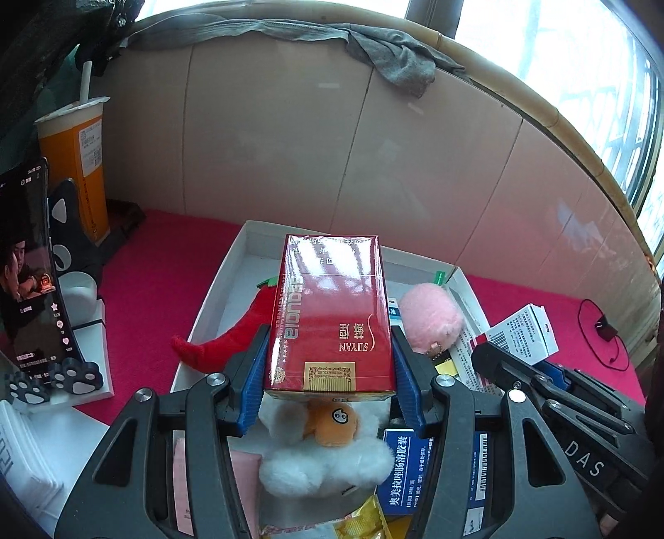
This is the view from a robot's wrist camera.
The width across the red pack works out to 0.050 metres.
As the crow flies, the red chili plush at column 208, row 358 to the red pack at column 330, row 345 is 0.083 metres.
